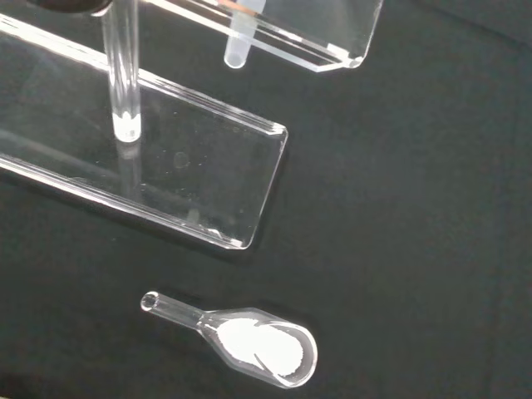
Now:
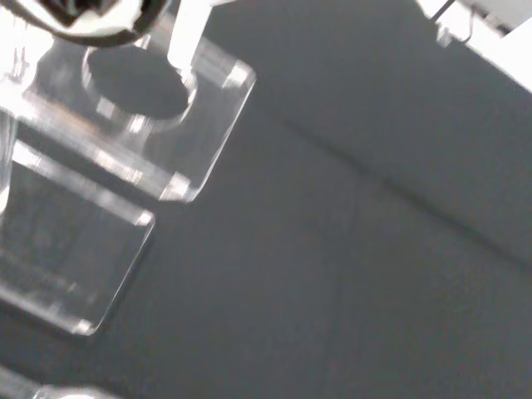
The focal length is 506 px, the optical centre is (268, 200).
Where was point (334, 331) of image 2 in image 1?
[504, 230]
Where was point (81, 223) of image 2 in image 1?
[215, 141]
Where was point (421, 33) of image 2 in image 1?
out of view
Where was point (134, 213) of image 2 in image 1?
[265, 126]
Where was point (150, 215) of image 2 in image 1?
[282, 127]
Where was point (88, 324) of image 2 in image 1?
[240, 239]
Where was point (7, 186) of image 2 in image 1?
[138, 112]
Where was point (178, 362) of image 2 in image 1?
[335, 274]
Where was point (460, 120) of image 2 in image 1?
out of view
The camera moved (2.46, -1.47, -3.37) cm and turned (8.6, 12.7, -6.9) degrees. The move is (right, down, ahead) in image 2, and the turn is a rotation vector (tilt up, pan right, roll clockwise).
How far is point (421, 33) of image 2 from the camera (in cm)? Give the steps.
Same point in image 1: out of view, so can't triangulate
Estimated depth ≈ 72.3 cm
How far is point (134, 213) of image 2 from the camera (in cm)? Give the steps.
Same point in image 1: (265, 126)
Lens distortion: small
Without the rotation = (265, 126) rotated by (-8.6, -12.7, 6.9) degrees = (156, 195)
Shift in x = 156 - 134 = 22 px
Pixels from centre = 156 - 268 = -112 px
Depth = (focal length × move right - pixels from centre × move ahead) / shift = (506 × 2.46 - (-112) × (-3.37)) / 22 = (1244.76 - 377.44) / 22 = 867.32 / 22 = 39.4 cm
